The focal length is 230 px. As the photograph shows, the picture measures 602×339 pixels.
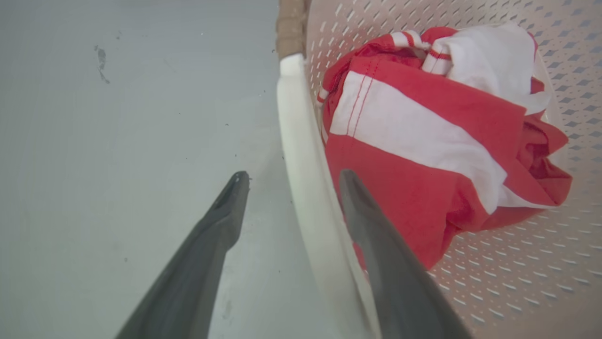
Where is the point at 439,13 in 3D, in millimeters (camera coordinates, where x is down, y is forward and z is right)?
(-120, 182, 112)

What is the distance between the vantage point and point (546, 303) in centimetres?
13.9

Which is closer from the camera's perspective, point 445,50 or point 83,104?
point 445,50

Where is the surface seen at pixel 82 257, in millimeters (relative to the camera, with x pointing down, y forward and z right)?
(109, 251, -250)

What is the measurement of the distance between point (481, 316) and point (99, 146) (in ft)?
1.24

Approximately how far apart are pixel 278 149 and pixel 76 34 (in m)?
0.27

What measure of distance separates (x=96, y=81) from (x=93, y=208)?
14.4cm

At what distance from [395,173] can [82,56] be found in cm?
35.1

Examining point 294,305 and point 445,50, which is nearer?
point 445,50

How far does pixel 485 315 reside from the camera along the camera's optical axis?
0.468 feet

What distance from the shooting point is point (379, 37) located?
177mm

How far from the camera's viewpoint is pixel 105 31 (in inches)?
9.77

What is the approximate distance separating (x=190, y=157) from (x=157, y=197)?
0.06 metres

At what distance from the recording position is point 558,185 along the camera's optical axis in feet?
0.55

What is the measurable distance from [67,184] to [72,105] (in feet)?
0.30

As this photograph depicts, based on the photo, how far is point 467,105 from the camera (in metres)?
0.16

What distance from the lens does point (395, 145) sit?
0.16 m

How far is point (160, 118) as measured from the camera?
0.25 metres

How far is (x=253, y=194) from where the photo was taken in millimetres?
247

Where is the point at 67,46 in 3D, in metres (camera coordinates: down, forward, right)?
(-0.132, 0.249, -0.269)

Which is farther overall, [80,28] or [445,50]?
[80,28]
